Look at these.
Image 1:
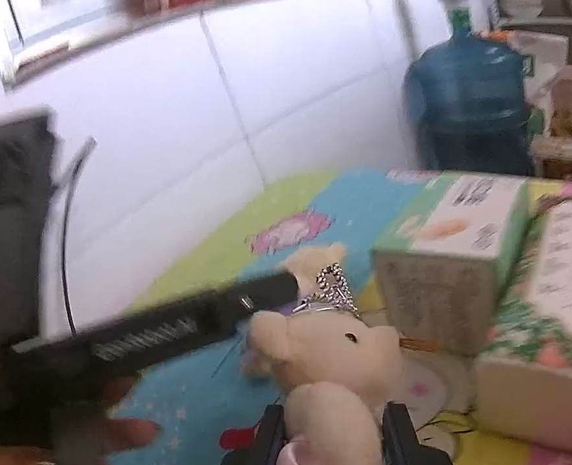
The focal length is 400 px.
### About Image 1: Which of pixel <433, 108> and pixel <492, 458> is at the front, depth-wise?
pixel <492, 458>

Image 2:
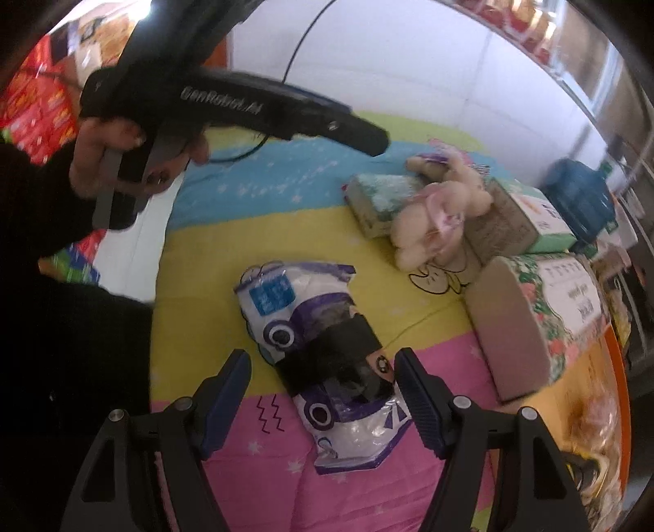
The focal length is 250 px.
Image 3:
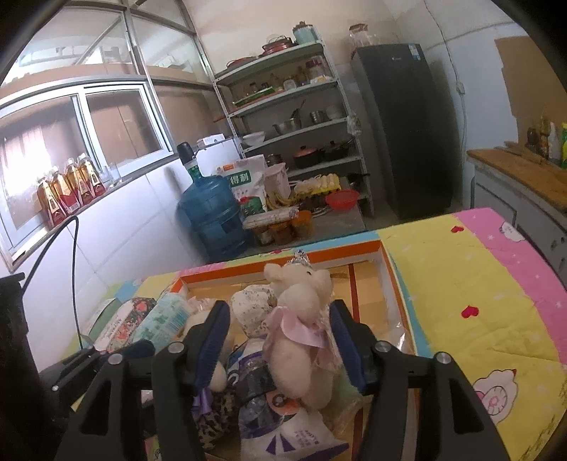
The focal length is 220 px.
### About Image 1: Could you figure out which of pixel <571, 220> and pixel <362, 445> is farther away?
pixel <571, 220>

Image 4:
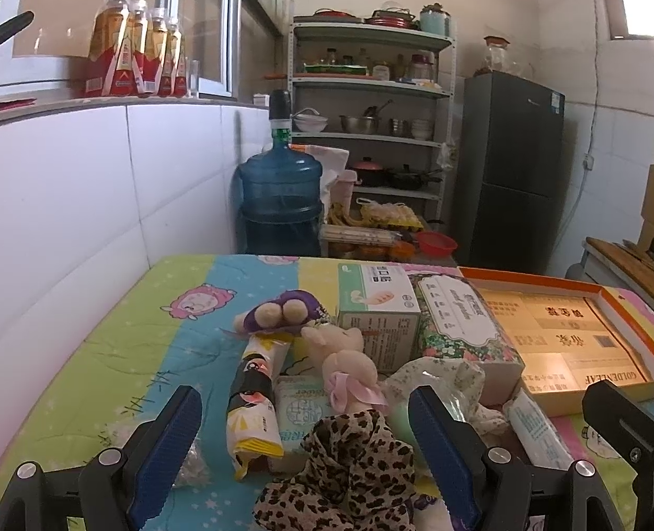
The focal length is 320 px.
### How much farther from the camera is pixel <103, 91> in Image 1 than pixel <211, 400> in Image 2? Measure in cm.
31.3

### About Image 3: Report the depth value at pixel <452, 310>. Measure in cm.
15.0

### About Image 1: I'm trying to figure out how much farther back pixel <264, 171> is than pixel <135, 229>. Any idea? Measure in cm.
14.6

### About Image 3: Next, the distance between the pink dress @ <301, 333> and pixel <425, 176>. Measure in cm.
187.2

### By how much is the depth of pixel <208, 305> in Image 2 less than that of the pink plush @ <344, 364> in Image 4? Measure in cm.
5.3

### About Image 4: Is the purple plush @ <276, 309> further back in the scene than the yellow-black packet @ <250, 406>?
Yep

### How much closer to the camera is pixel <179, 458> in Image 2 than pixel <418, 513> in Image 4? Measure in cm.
8.9

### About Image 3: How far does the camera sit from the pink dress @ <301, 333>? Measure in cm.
10.3

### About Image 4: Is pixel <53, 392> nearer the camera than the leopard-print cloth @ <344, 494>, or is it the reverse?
leopard-print cloth @ <344, 494>

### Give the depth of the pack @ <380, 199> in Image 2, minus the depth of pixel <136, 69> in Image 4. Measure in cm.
-19.2

